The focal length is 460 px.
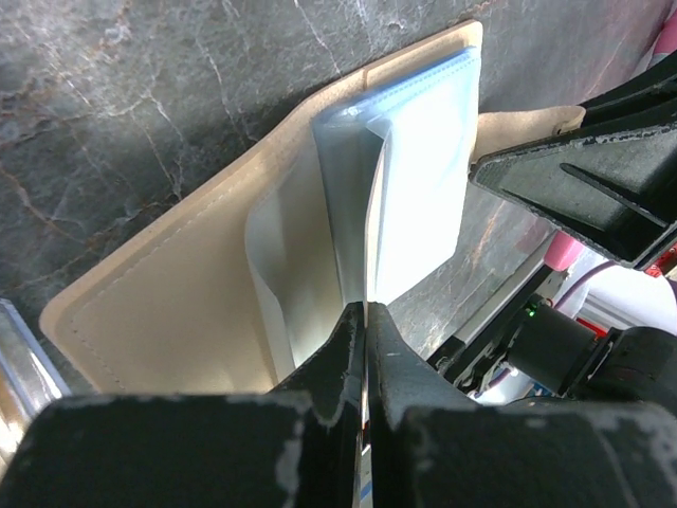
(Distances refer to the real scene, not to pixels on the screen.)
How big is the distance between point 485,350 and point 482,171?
213 millimetres

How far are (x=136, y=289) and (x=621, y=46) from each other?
1.044 ft

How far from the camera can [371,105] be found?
0.135m

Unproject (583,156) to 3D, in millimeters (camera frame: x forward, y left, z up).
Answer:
(173, -96, 39)

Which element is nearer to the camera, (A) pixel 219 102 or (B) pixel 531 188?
(A) pixel 219 102

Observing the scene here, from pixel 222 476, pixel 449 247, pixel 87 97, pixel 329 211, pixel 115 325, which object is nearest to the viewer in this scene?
pixel 222 476

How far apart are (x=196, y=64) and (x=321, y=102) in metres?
0.038

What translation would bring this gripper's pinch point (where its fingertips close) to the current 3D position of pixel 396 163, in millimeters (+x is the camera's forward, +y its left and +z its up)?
(5, -10, 50)

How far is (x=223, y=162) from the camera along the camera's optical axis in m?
0.116

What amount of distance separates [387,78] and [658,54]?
30.1 cm

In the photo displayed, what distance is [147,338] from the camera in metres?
0.123

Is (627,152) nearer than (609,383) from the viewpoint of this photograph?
Yes

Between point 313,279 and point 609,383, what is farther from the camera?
point 609,383

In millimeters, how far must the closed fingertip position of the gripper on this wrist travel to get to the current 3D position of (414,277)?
63

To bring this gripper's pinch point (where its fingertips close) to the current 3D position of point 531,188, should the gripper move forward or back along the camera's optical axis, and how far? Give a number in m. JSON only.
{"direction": "forward", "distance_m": 0.038}

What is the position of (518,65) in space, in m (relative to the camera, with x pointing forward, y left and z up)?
(0.196, -0.080, 0.084)

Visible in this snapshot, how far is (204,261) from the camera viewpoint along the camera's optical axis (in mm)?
125

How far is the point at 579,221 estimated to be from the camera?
0.194 meters

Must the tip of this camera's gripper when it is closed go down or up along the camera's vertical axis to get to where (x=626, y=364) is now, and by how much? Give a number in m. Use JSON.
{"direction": "down", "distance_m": 0.062}

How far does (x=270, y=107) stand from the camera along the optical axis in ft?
0.386

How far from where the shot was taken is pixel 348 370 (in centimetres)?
9.0

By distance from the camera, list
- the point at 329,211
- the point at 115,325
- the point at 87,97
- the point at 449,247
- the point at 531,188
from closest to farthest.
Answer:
1. the point at 87,97
2. the point at 115,325
3. the point at 329,211
4. the point at 531,188
5. the point at 449,247

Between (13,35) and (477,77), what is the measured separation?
0.138 metres

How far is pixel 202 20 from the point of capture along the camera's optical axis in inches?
3.77

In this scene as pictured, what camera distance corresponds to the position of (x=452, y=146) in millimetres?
173

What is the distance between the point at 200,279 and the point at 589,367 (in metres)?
0.321

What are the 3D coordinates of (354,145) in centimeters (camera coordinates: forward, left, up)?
(13.9, -0.5, 3.3)
